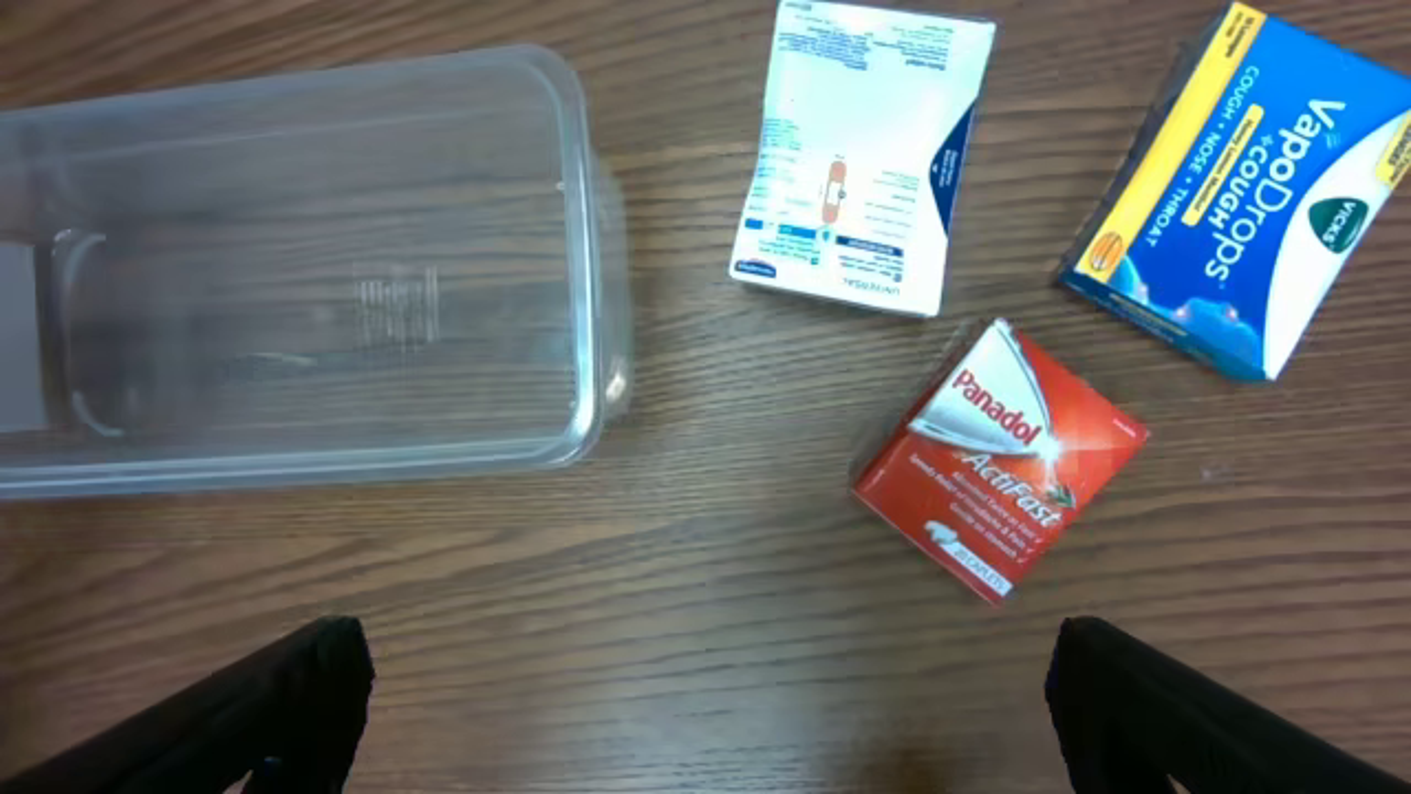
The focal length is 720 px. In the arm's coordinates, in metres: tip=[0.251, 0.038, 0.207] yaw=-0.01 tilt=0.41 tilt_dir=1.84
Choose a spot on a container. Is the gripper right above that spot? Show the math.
Container: at (316, 250)
Where the gripper would land: (761, 457)
Offset right in the image ≈ -0.213 m
Offset up in the image ≈ 0.094 m
Image right, in the arm's axes = (cos(yaw), sin(yaw)) = (cos(-0.01), sin(-0.01)) = (1.000, -0.010)
Image up, in the arm's axes = (-sin(yaw), cos(yaw)) = (0.010, 1.000)
Move = offset right * image right + offset up * image up = -0.213 * (1.000, -0.010) + 0.094 * (0.010, 1.000) = (-0.212, 0.096) m
Target = tip + move = (0.251, 0.038) + (-0.212, 0.096) = (0.039, 0.134) m
Length of the move = sqrt((-0.212)^2 + 0.096^2) = 0.233 m
Lined up (within 0.02 m)? 0.233 >= 0.02, so no
